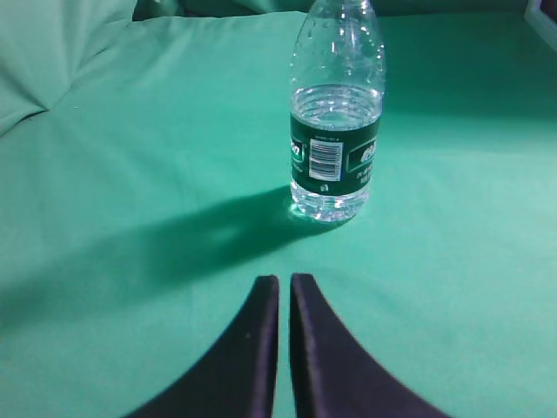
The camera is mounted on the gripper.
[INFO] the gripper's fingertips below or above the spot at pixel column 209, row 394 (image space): above
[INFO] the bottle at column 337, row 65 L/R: right
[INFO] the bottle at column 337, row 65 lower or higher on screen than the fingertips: higher
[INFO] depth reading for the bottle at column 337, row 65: 24.6 cm
